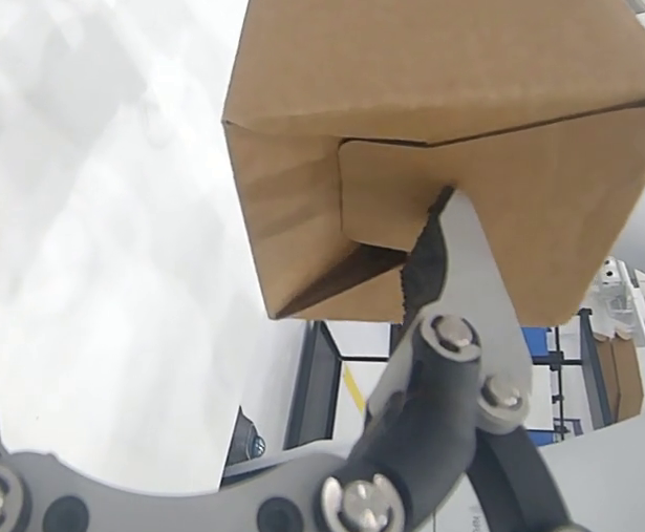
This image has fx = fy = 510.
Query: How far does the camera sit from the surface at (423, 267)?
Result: 11.5cm
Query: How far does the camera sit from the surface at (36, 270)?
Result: 26.7cm
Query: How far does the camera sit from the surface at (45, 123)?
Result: 27.3cm
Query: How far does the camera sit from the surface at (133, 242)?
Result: 36.5cm
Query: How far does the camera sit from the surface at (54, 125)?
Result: 28.0cm
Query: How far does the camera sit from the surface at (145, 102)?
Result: 38.1cm
